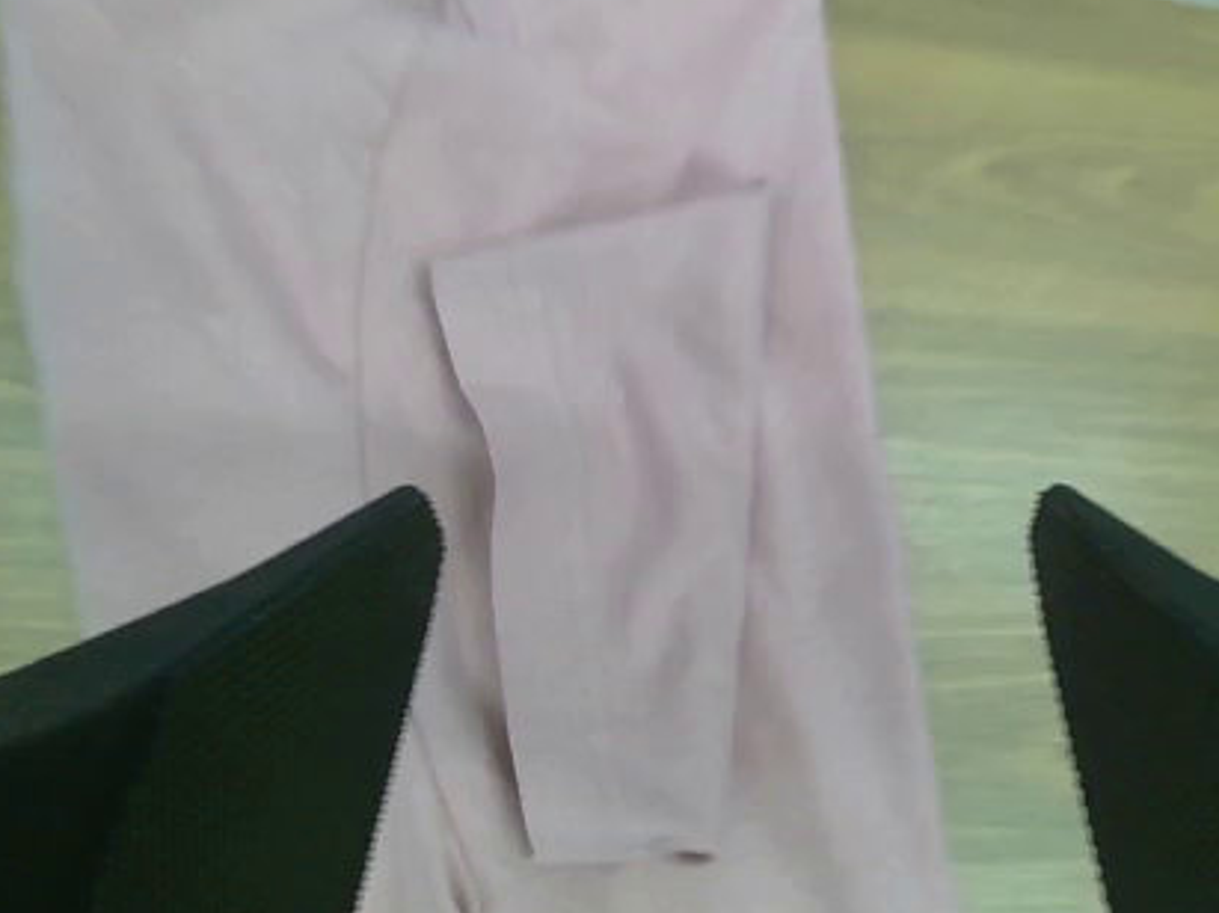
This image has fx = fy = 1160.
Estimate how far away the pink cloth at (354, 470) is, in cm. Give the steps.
Actual size ≈ 20.8 cm
Edge pixels: (66, 511), (871, 398)
Size in the image = √((871 − 66)² + (511 − 398)²) = 813 px
Depth = focal length × actual size ÷ size in the image = 1160 × 20.8 ÷ 813 = 29.7 cm
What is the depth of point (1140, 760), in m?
0.107
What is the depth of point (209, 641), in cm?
9.3
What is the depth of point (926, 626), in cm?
33.2
